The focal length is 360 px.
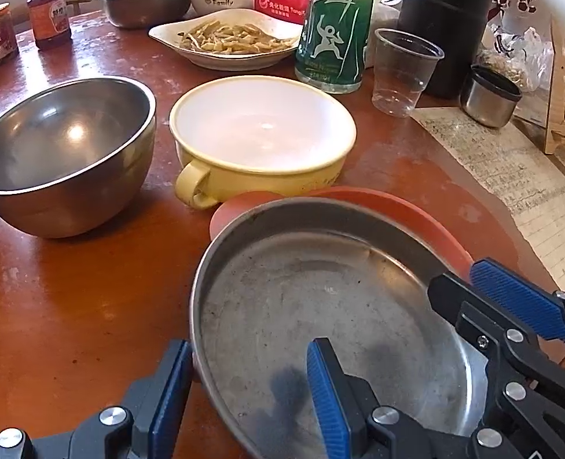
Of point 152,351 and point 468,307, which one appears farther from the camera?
point 152,351

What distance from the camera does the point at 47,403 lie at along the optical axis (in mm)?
124

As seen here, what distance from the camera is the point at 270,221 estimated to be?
0.149m

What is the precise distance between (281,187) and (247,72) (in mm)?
223

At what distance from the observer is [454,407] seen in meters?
0.124

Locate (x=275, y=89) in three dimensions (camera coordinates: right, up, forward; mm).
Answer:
(-3, 101, 242)

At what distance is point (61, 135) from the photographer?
0.196 m

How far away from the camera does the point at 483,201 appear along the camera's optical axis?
0.257 meters

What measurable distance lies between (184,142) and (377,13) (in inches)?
12.18

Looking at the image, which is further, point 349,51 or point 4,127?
point 349,51

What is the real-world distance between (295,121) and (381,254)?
4.75 inches

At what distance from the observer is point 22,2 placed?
831 mm

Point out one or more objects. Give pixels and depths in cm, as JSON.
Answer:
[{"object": "plastic cup", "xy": [404, 72], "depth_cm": 28.2}, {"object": "yellow bowl", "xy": [263, 136], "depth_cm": 24.0}, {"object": "orange plate", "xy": [402, 211], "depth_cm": 18.7}, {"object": "large steel bowl", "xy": [66, 153], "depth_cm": 19.8}, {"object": "round steel plate", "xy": [315, 315], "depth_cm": 14.4}]

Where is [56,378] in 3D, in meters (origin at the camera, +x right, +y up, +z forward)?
(-0.108, -0.070, 0.134)

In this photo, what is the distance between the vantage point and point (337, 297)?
151 millimetres

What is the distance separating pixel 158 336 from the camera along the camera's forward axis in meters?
0.158

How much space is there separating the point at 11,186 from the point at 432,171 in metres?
0.304
